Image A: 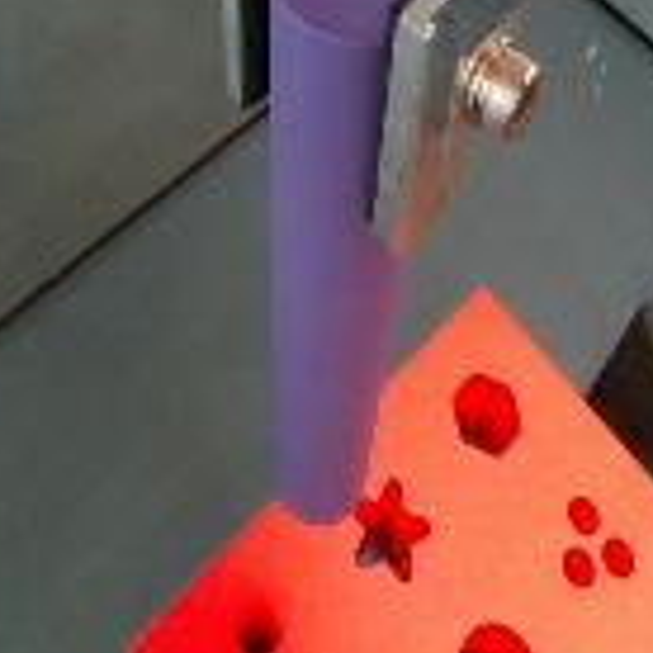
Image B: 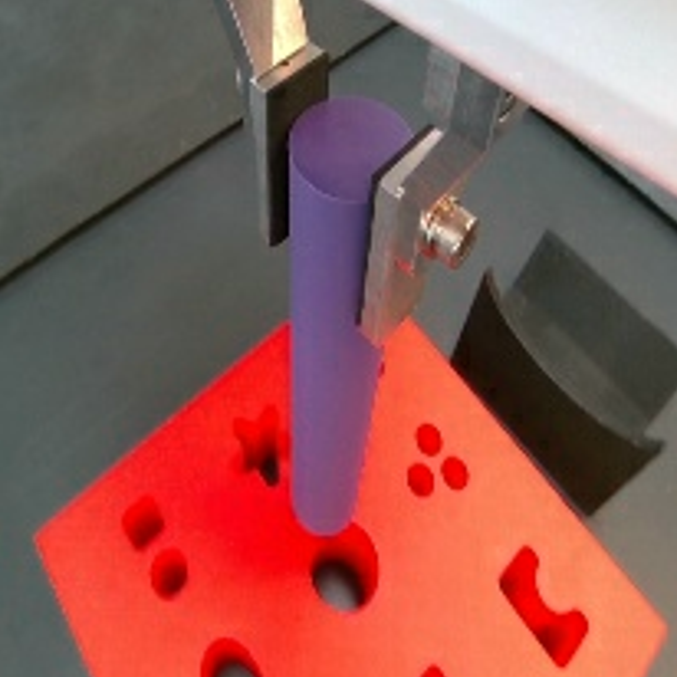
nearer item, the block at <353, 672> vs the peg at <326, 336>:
The peg.
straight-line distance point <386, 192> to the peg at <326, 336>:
53 mm.
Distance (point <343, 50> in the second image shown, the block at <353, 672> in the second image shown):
439 mm.
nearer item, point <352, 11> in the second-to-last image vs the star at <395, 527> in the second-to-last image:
Point <352, 11> in the second-to-last image.
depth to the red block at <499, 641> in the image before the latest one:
343 mm.
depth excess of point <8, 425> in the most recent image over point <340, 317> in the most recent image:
161 mm.
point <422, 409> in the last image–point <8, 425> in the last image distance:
266 mm.
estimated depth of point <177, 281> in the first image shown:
448 mm.
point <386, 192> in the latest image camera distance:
121 mm.
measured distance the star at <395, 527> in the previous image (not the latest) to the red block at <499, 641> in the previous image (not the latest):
61 mm.
